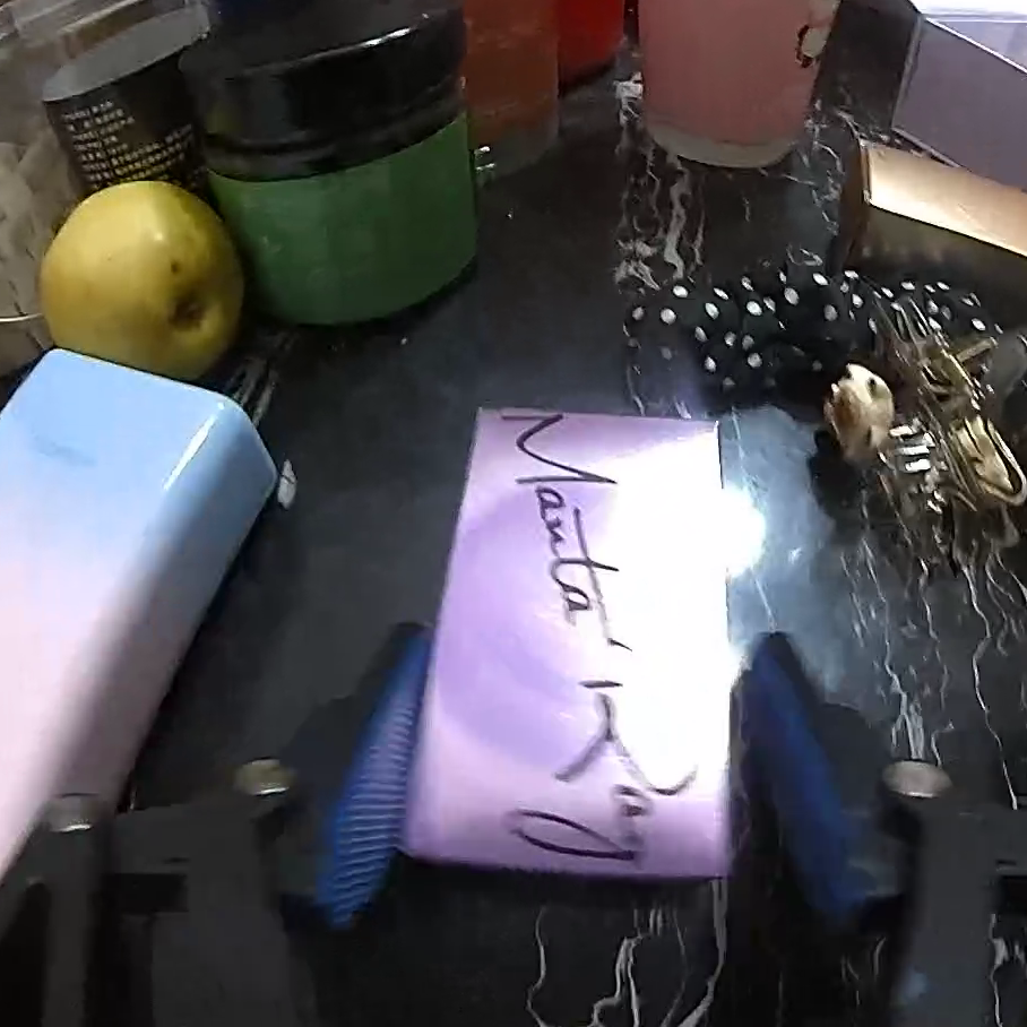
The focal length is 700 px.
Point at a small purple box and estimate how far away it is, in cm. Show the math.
Location: (584, 669)
Edge pixels: (436, 635), (736, 654)
Apparent span = √((736 − 436)² + (654 − 635)²) = 301 px
Physical span ≈ 5.0 cm
Depth = focal length × physical span ÷ apparent span = 700 × 5.0 ÷ 301 = 11.6 cm
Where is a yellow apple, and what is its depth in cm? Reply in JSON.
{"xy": [144, 270], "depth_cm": 13.0}
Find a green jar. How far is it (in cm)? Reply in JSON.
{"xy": [333, 122], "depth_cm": 13.0}
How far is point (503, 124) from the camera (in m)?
0.207
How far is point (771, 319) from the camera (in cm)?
15.7
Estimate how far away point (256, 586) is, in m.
0.133
